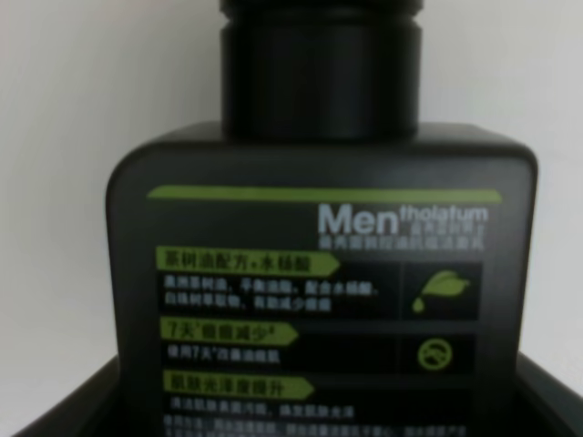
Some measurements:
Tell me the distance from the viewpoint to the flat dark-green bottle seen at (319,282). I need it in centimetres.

Roughly 7.8 cm

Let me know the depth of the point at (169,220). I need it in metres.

Roughly 0.078 m

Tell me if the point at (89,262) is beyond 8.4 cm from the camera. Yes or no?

Yes

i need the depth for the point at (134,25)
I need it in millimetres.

Roughly 144 mm

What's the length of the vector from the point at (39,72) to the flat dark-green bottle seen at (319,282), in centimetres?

Roughly 11.2 cm

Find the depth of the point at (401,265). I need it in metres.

Roughly 0.077 m

